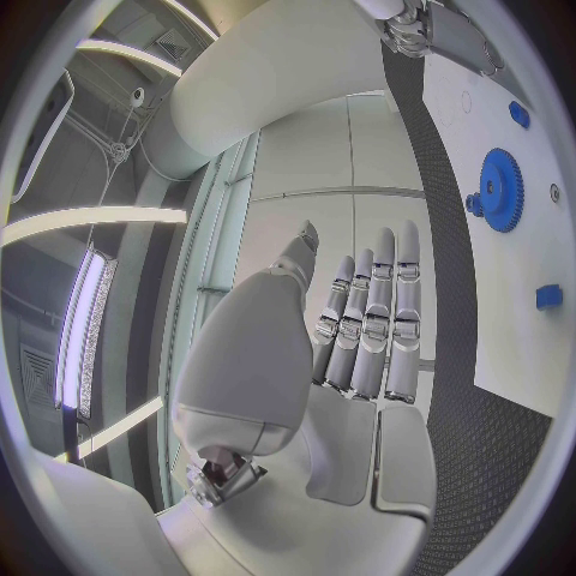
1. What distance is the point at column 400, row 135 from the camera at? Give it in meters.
0.904 meters
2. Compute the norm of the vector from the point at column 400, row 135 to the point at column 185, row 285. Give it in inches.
93.3 inches
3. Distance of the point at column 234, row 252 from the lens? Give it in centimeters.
166.9 centimeters
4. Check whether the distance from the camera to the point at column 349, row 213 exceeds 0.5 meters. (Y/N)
Y
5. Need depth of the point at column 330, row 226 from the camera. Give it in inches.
40.5 inches
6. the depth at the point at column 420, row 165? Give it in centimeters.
24.6 centimeters
